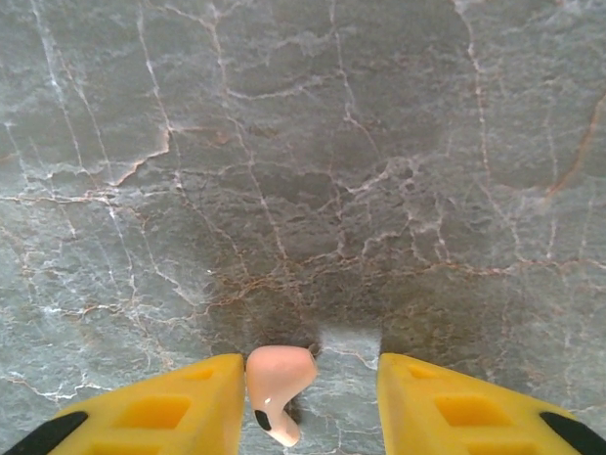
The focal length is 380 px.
Query: The point at <174, 315> or the point at <595, 279>: which one is nearer the camera?
Result: The point at <595, 279>.
Query: Depth estimate for the point at <61, 391>, please. Use cm.
Result: Approximately 11.3 centimetres.
Query: What's the camera's distance to the point at <89, 102>? Use cm.
Result: Approximately 7.9 centimetres.
Query: What distance is there between the point at <325, 403> and the point at <176, 216>? Use cm.
Result: Approximately 6.0 centimetres.
Query: dist the point at <61, 391> to the point at <89, 102>? Use cm.
Result: Approximately 8.6 centimetres.
Query: Given 20 centimetres, is the point at <325, 403> nearer the camera than that?
Result: Yes.
Query: From where this photo was taken, how far away is the point at <176, 216>? Use cm.
Result: Approximately 8.6 centimetres.
